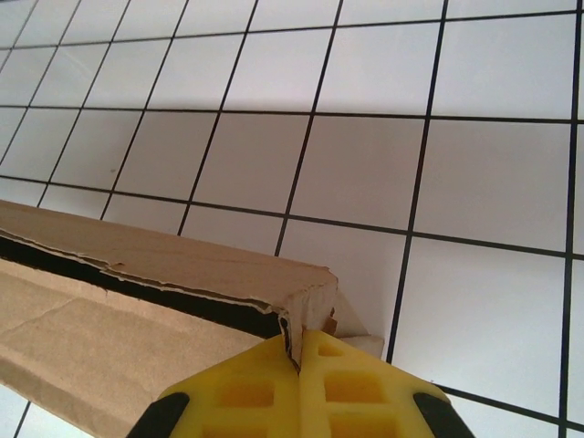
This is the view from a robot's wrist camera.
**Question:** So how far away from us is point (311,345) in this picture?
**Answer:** ~8.3 centimeters

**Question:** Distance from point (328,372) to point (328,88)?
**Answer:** ~30.5 centimeters

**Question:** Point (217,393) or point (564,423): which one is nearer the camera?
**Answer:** point (217,393)

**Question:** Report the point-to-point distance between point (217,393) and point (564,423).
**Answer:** ~23.6 centimeters

